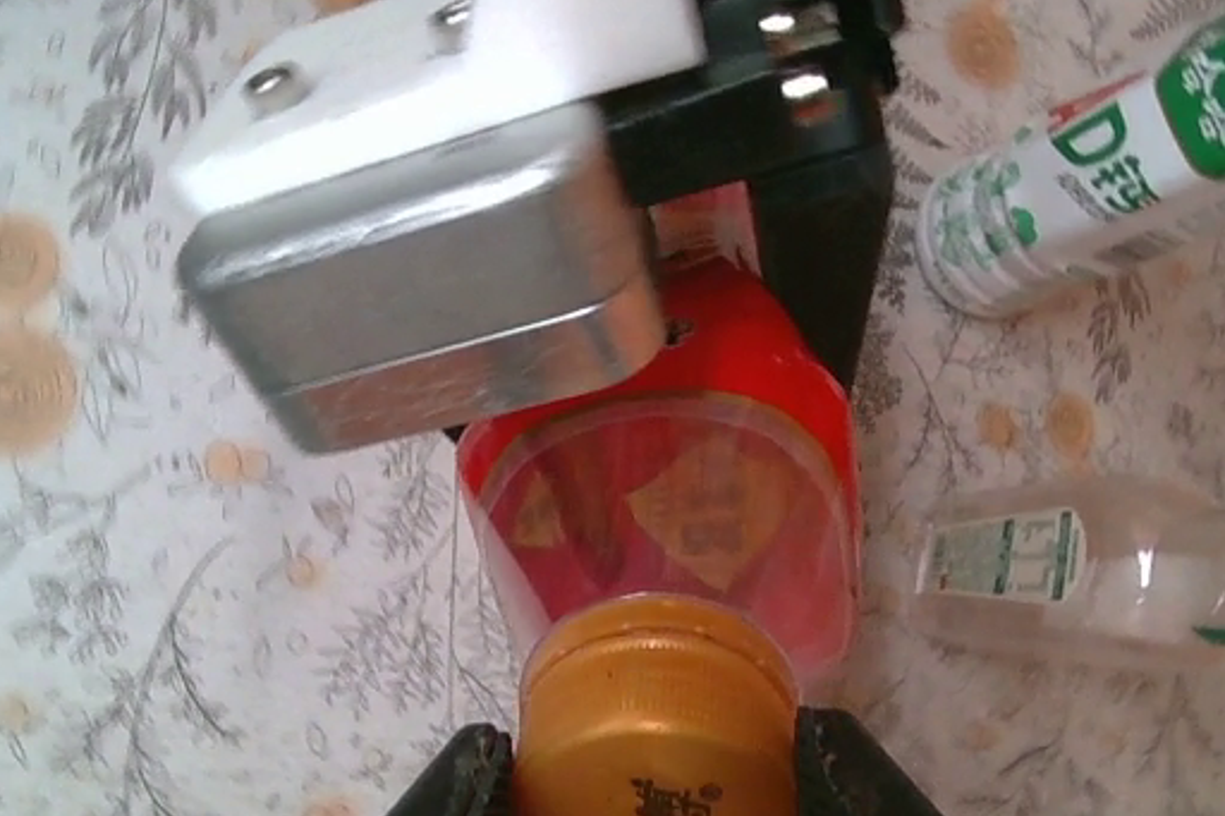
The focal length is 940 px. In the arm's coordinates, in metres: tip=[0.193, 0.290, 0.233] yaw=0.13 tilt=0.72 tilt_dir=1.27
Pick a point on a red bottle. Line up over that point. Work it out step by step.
Red bottle: at (687, 503)
Spot straight below the gripper: (649, 763)
Offset right in the image ~ 0.011 m
Offset up in the image ~ 0.029 m
Image right, in the arm's axes = (cos(yaw), sin(yaw)) = (cos(0.13), sin(0.13)) = (0.992, 0.130)
Image up, in the arm's axes = (-sin(yaw), cos(yaw)) = (-0.130, 0.992)
Move = offset right * image right + offset up * image up = 0.011 * (0.992, 0.130) + 0.029 * (-0.130, 0.992) = (0.007, 0.030) m
New position = tip + move = (0.193, 0.290) + (0.007, 0.030) = (0.200, 0.320) m
Distance to move = sqrt(0.007**2 + 0.030**2) = 0.031 m
Lined up before the move (within 0.02 m)? 0.031 >= 0.02, so no
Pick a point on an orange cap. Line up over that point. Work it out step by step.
Orange cap: at (651, 798)
Spot straight below the gripper: (649, 763)
Offset right in the image ~ -0.001 m
Offset up in the image ~ -0.002 m
Image right, in the arm's axes = (cos(yaw), sin(yaw)) = (cos(0.13), sin(0.13)) = (0.992, 0.130)
Image up, in the arm's axes = (-sin(yaw), cos(yaw)) = (-0.130, 0.992)
Move = offset right * image right + offset up * image up = -0.001 * (0.992, 0.130) + (-0.002) * (-0.130, 0.992) = (-0.001, -0.002) m
New position = tip + move = (0.193, 0.290) + (-0.001, -0.002) = (0.192, 0.288) m
Distance to move = sqrt((-0.001)**2 + (-0.002)**2) = 0.002 m
Lined up before the move (within 0.02 m)? 0.002 < 0.02, so yes
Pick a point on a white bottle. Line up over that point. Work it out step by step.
White bottle: at (1130, 144)
Spot straight below the gripper: (649, 763)
Offset right in the image ~ 0.203 m
Offset up in the image ~ 0.155 m
Image right, in the arm's axes = (cos(yaw), sin(yaw)) = (cos(0.13), sin(0.13)) = (0.992, 0.130)
Image up, in the arm's axes = (-sin(yaw), cos(yaw)) = (-0.130, 0.992)
Move = offset right * image right + offset up * image up = 0.203 * (0.992, 0.130) + 0.155 * (-0.130, 0.992) = (0.181, 0.180) m
New position = tip + move = (0.193, 0.290) + (0.181, 0.180) = (0.374, 0.470) m
Distance to move = sqrt(0.181**2 + 0.180**2) = 0.255 m
Lined up before the move (within 0.02 m)? 0.255 >= 0.02, so no
